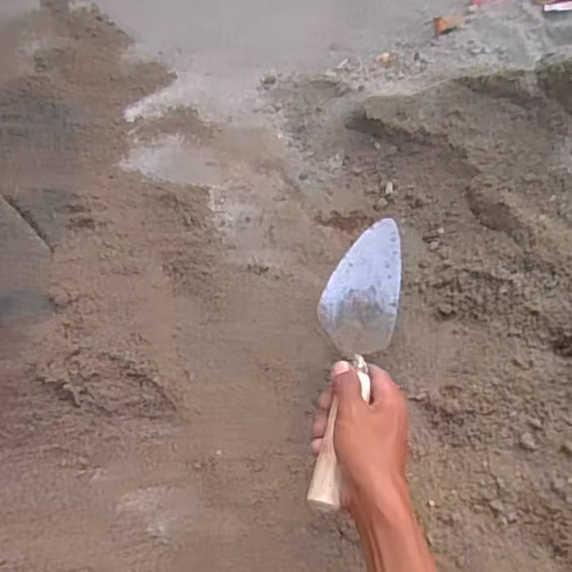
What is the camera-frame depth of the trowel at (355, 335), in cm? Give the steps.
Opposite edges: (388, 218), (307, 502)
Actual size parallel to the image plane ~ 29.2 cm
Size in pixels = sqrt((388 - 307)**2 + (502 - 218)**2) = 295 px
Focal length ~ 620 px
Depth = focal length * actual size / size in pixels = 620 * 29.2 / 295 = 61.4 cm
